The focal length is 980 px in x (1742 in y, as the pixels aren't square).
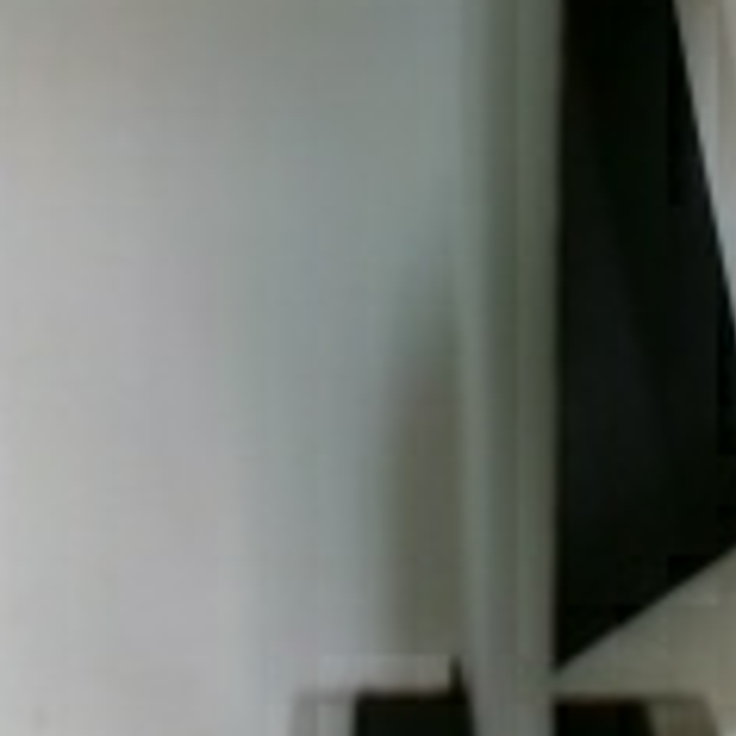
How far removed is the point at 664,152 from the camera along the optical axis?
7.06 inches

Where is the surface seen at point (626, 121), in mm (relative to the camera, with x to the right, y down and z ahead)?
(48, -26, 178)

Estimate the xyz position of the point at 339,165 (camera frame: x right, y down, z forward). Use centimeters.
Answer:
(-0.4, -1.5, 13.1)

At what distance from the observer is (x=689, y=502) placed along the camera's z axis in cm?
19.3

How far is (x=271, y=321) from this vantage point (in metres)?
0.134

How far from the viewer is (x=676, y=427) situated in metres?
0.190

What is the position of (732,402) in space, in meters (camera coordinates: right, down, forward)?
(0.071, 0.004, 0.189)

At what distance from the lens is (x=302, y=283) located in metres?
0.133

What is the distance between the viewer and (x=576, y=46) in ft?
0.575

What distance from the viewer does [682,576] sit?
0.196 meters

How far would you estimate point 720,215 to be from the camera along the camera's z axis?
17.6cm

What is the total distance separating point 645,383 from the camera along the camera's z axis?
18.8 cm
